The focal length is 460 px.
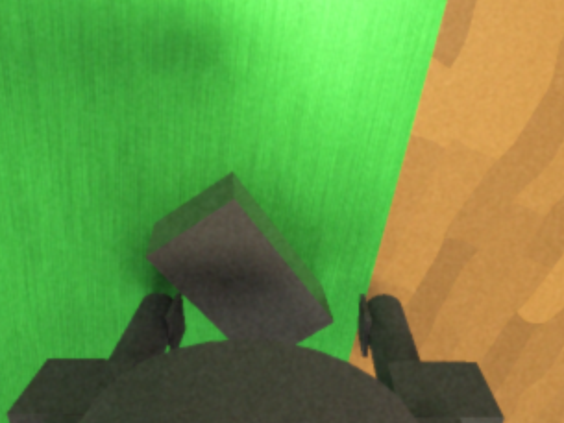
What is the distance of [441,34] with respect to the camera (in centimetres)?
13.4

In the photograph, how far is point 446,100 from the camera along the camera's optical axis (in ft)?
0.471

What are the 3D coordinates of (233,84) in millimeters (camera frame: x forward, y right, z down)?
(133, -14, -37)

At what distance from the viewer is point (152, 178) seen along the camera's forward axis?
0.143 metres

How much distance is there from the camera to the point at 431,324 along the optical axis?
186 mm

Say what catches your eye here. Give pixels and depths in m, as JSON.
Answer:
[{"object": "block", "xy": [239, 266], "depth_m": 0.137}]

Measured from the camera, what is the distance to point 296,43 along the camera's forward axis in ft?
0.428

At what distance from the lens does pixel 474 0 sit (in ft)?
0.430

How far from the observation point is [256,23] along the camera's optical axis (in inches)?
5.00

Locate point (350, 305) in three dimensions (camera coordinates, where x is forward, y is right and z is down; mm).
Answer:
(175, 26, 36)

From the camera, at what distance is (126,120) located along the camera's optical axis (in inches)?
5.30
